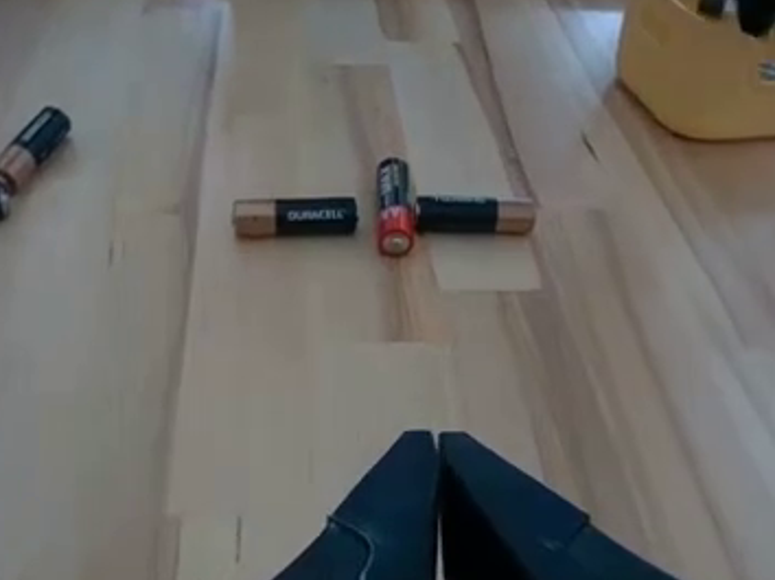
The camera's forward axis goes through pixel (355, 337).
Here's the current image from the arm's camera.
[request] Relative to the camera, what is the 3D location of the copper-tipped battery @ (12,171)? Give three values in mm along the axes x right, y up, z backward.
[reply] (-141, 68, -285)
